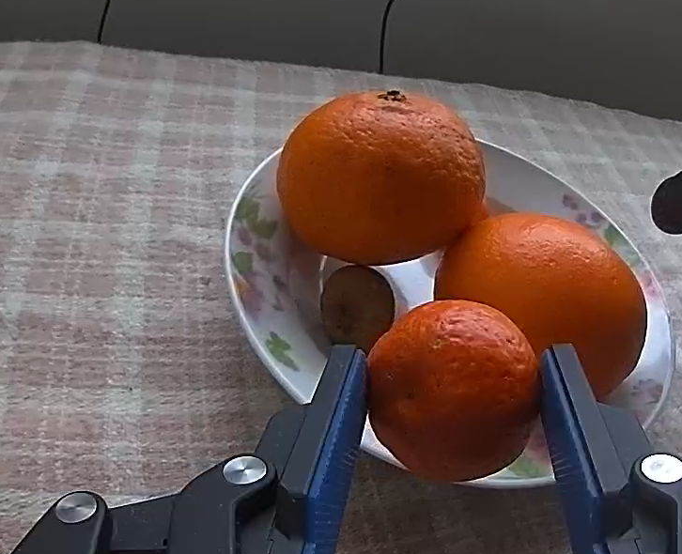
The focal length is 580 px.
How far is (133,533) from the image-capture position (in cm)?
7.8

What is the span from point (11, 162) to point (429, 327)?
0.22 m

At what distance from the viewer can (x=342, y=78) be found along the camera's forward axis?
14.05 inches

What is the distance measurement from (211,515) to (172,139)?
0.23m

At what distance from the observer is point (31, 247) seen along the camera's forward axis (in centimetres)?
21.1

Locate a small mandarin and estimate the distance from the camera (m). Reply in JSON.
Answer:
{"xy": [453, 385], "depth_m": 0.111}

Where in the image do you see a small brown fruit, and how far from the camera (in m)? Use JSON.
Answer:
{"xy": [358, 305], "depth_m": 0.195}

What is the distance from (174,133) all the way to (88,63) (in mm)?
85

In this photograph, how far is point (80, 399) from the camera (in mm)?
176

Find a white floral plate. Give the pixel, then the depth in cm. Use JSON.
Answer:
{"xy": [263, 302], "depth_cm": 18.4}

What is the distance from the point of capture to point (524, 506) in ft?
0.58

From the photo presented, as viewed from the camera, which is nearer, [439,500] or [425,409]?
[425,409]

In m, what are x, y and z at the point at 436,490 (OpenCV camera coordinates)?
(0.028, 0.070, 0.178)

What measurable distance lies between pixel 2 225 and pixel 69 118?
0.08m

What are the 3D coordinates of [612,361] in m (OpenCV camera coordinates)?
(0.084, 0.028, 0.166)

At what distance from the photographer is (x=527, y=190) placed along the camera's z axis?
0.27 m

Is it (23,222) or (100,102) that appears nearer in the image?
(23,222)

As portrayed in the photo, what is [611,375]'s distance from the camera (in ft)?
0.55

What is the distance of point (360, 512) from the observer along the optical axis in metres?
0.17

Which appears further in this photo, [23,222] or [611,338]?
[23,222]
